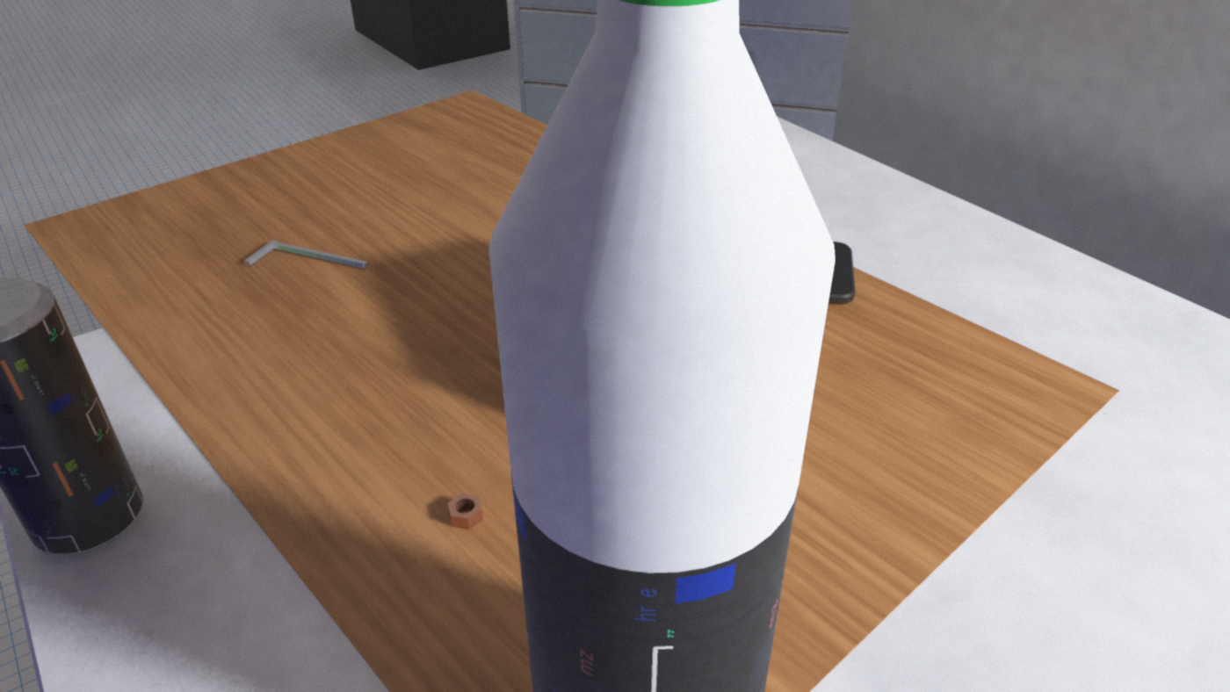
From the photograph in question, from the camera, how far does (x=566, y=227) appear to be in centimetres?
20.1

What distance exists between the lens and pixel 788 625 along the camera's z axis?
0.414 metres

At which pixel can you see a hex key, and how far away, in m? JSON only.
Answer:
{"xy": [303, 253], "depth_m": 0.677}

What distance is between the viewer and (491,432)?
0.521 m

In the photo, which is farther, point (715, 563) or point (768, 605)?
point (768, 605)

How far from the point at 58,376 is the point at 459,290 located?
0.282m

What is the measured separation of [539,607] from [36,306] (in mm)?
269

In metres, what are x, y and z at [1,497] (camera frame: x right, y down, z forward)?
(-0.327, 0.081, 0.482)

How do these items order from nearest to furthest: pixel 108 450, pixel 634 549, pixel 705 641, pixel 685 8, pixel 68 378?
pixel 685 8, pixel 634 549, pixel 705 641, pixel 68 378, pixel 108 450

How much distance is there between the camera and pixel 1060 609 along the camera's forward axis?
1.384 feet

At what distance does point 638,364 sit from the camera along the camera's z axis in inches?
7.96

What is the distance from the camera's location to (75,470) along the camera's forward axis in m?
0.423

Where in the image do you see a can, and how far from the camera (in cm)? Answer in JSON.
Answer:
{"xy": [56, 432], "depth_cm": 40.9}

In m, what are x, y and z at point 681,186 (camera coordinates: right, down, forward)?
(0.014, -0.034, 0.193)

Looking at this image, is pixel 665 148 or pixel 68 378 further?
pixel 68 378

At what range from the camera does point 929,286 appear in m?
0.646

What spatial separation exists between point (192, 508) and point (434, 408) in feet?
0.456

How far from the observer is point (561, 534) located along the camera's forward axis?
248mm

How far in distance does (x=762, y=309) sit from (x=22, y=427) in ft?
1.170
